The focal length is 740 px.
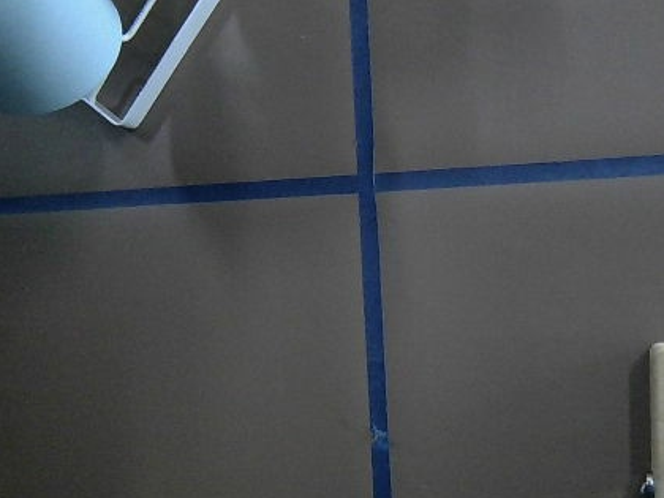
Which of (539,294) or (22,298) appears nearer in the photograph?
(539,294)

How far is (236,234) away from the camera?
406 mm

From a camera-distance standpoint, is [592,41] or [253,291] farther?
[253,291]

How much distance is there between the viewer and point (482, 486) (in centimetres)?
36.7

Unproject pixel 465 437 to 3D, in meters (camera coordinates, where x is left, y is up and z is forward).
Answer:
(-0.068, -0.097, 0.369)

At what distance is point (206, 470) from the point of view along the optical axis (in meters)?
0.412

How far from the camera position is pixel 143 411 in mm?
423

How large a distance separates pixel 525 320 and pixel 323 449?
0.128 m

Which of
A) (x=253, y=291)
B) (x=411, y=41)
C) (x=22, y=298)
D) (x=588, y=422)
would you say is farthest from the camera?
(x=22, y=298)

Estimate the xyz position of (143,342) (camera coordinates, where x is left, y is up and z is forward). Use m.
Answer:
(0.105, -0.053, 0.423)

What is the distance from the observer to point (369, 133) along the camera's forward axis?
1.261 feet

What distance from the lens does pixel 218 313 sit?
1.343ft

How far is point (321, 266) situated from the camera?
1.286 feet

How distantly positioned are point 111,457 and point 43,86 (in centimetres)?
21.6

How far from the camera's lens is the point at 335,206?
39.0cm

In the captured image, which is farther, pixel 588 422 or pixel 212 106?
pixel 212 106

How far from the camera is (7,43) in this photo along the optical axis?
30.3 cm

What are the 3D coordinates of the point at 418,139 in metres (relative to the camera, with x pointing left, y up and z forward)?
(-0.044, 0.056, 0.377)

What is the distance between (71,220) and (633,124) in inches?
12.16

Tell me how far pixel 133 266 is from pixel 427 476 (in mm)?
199

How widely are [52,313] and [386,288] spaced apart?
0.648 feet

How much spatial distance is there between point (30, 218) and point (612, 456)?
1.136 ft

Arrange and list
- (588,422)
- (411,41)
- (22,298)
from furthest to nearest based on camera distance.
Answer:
(22,298) > (411,41) > (588,422)
